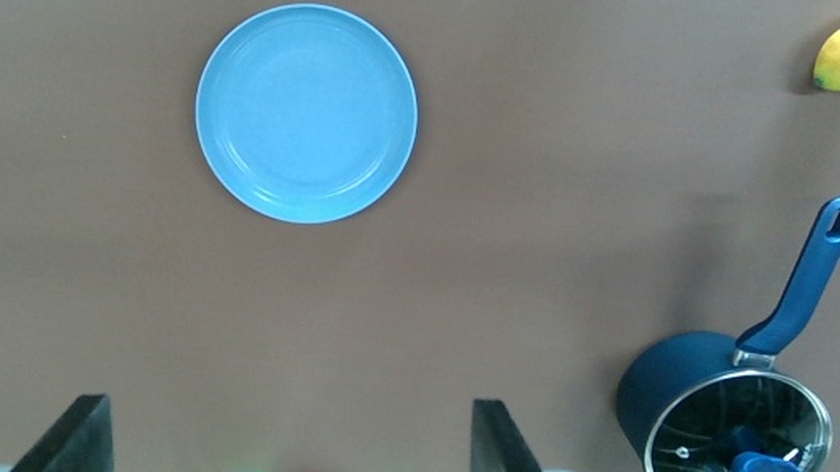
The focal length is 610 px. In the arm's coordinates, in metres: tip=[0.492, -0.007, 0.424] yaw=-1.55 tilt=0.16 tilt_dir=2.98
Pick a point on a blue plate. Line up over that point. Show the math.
Blue plate: at (307, 108)
Going straight down, the gripper lands at: (333, 132)
Offset right in the picture: about -0.024 m
Offset up in the picture: about 0.022 m
Picture right, in the arm's axes = (cos(yaw), sin(yaw)) = (cos(-1.55), sin(-1.55)) = (0.021, -1.000)
Picture up, in the arm's axes = (-sin(yaw), cos(yaw)) = (1.000, 0.021)
Move = offset right * picture right + offset up * picture up = -0.024 * (0.021, -1.000) + 0.022 * (1.000, 0.021) = (0.021, 0.024) m
Goal = tip + move = (0.492, -0.007) + (0.021, 0.024) = (0.513, 0.017) m
Distance to move = sqrt(0.021^2 + 0.024^2) = 0.032 m
Lined up to begin with (within 0.02 m)? 0.032 >= 0.02, so no
